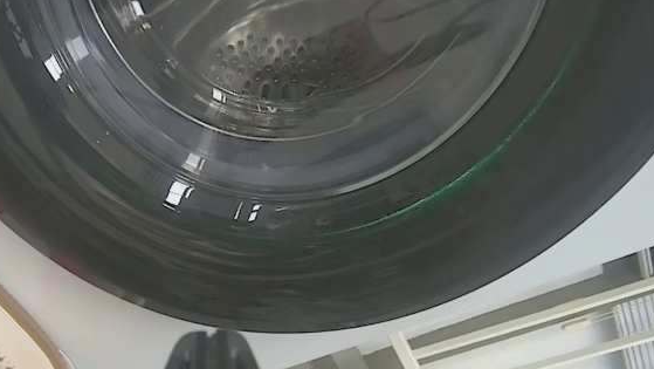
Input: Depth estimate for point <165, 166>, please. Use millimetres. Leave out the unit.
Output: 412
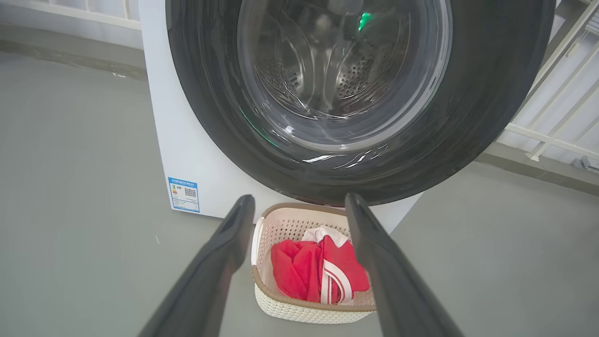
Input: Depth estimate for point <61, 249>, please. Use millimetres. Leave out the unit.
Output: 447
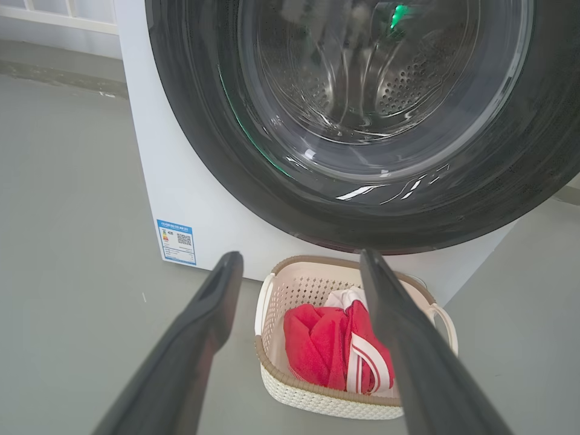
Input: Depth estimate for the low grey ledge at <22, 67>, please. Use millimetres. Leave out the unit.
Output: 1022
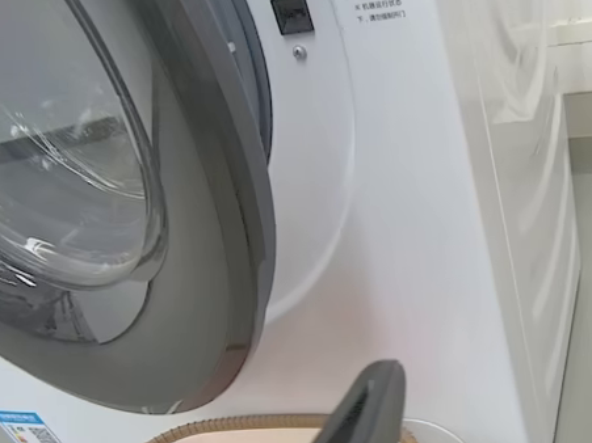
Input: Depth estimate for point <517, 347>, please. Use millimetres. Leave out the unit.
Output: 478
